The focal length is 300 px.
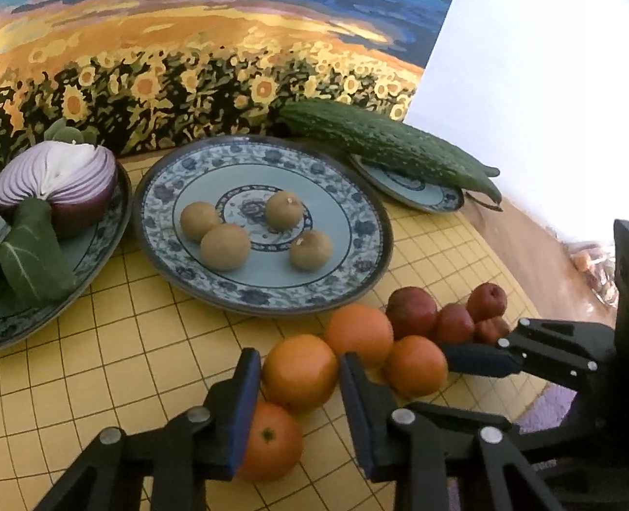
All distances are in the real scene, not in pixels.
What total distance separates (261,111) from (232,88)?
0.043 m

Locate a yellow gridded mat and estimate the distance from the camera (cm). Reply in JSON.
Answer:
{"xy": [91, 365], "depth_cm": 10.7}

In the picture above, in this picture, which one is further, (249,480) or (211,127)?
(211,127)

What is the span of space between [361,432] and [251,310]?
0.079 m

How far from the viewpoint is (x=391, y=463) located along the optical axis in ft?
0.195

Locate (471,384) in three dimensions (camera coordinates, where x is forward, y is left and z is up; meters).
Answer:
(0.164, -0.106, -0.082)

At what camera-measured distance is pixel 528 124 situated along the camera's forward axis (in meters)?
0.328

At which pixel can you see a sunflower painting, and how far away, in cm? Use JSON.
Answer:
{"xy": [193, 49], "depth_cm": 18.5}

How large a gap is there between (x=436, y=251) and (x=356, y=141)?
118 mm

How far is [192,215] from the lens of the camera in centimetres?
15.6

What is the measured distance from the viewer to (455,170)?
0.919 ft

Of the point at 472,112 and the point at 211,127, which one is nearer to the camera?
the point at 211,127

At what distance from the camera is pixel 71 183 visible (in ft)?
0.389

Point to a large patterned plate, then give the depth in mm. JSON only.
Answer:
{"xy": [358, 253], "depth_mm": 196}

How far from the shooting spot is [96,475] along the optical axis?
4.3 centimetres

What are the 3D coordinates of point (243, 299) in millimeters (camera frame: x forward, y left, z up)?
(144, 35, -22)

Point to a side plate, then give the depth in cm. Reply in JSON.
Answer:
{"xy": [111, 214], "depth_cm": 15.5}

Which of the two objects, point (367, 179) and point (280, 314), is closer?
point (280, 314)

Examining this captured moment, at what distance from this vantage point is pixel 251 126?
27.4cm

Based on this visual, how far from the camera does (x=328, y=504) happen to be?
0.099 m

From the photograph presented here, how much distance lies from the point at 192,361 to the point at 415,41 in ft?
1.283
